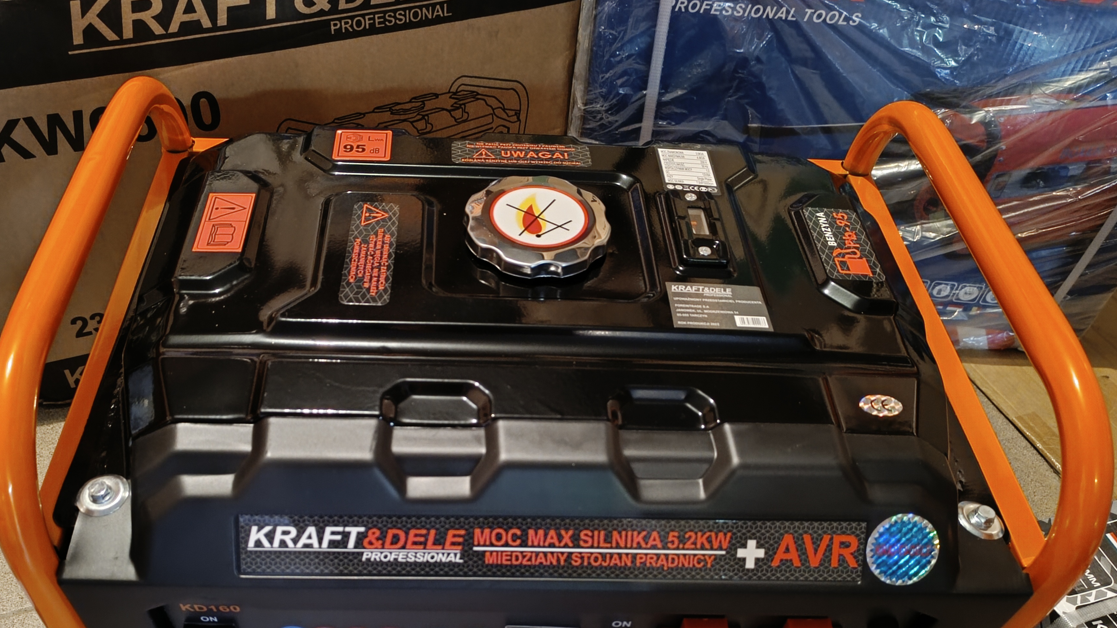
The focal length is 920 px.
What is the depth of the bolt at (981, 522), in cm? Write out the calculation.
Opposite edges: (957, 514), (1004, 527)
Actual size ~ 2.8 cm
Apparent size = sqrt((1004 - 957)**2 + (527 - 514)**2) = 49 px
Depth = focal length * actual size / apparent size = 920 * 2.8 / 49 = 52.6 cm
